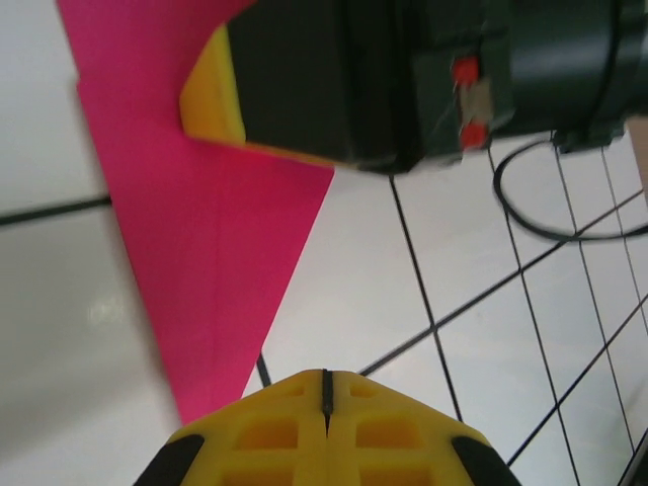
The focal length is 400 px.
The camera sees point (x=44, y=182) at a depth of 12.1 cm.
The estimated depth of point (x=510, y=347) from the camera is 25.5 cm.
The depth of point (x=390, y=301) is 19.9 cm.
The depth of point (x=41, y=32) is 12.6 cm.
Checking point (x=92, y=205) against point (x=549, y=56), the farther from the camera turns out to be point (x=92, y=205).
